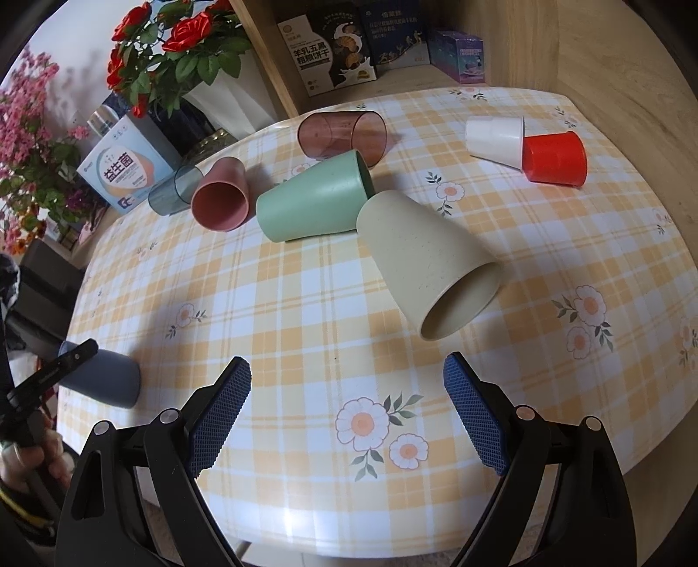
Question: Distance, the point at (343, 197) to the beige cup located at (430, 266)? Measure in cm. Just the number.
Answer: 9.5

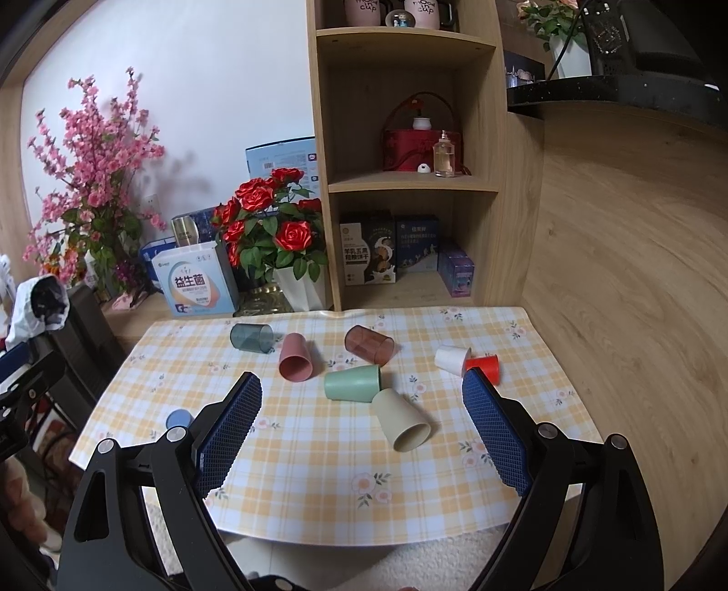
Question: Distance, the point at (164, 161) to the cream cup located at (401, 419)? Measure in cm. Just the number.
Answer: 116.6

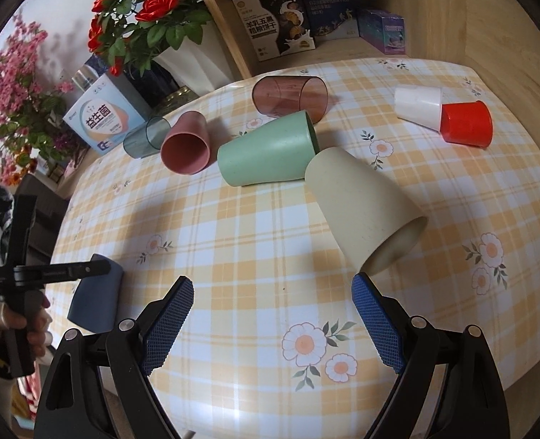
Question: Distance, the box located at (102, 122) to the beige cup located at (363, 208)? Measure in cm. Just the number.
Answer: 73.8

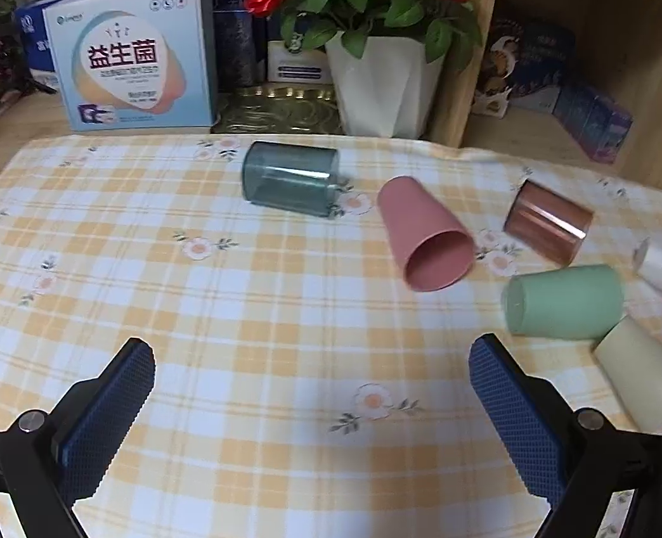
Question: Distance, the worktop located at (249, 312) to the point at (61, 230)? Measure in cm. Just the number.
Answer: 23.9

